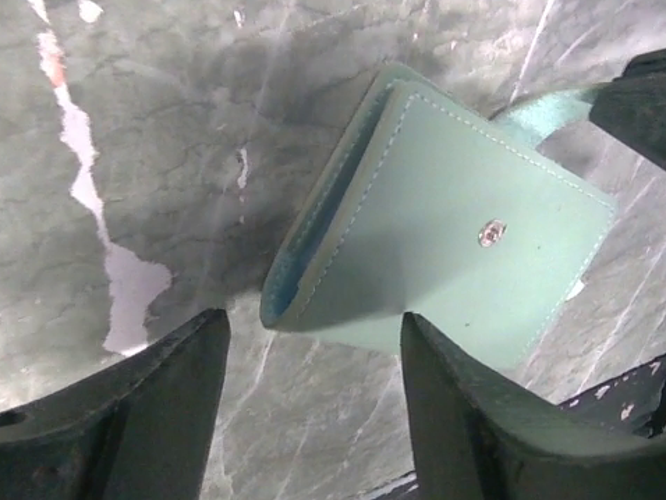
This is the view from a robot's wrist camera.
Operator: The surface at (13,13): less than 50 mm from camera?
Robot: No
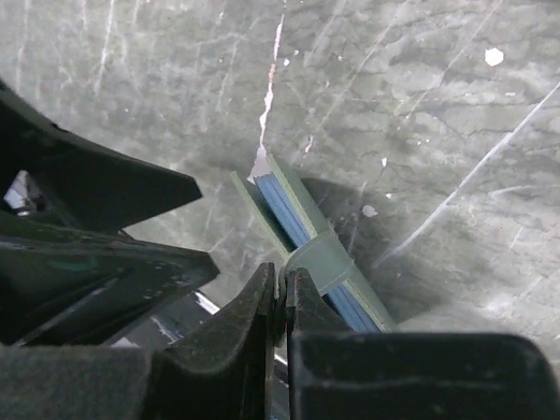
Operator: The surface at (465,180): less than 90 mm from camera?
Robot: No
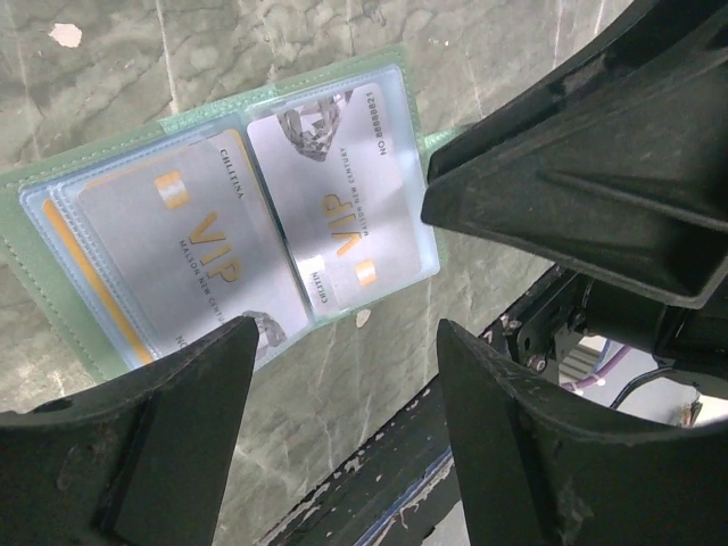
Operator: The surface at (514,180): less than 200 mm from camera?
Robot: Yes
